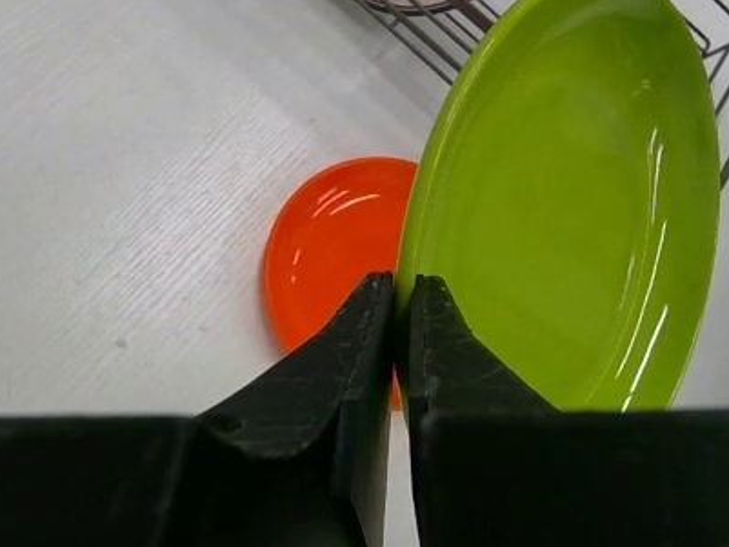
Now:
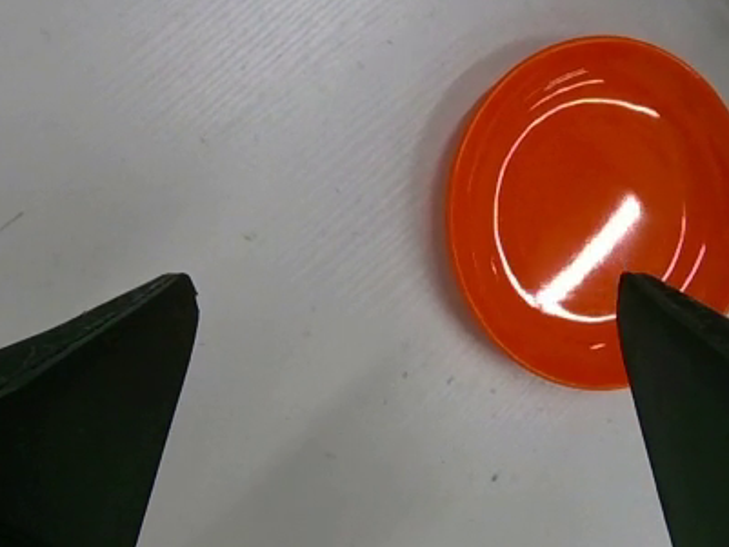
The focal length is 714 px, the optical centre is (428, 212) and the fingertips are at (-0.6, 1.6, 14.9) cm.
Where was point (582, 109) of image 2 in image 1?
[342, 215]
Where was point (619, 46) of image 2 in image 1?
[359, 166]
